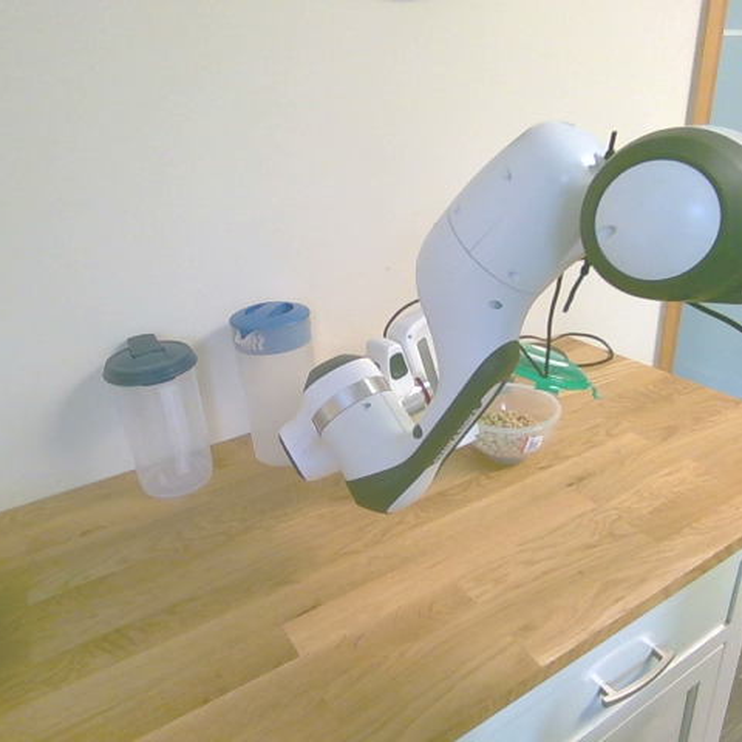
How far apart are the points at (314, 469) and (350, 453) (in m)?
0.095
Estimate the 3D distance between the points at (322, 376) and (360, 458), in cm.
9.9
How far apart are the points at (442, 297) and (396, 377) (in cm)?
26.1
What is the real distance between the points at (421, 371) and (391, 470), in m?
0.201
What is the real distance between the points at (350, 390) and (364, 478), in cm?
9.4
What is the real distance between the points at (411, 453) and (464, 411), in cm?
8.1
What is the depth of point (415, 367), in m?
0.774
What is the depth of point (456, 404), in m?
0.550
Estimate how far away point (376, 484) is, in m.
0.630
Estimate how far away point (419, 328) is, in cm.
77.1
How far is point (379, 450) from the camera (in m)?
0.634
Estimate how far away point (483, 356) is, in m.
0.524
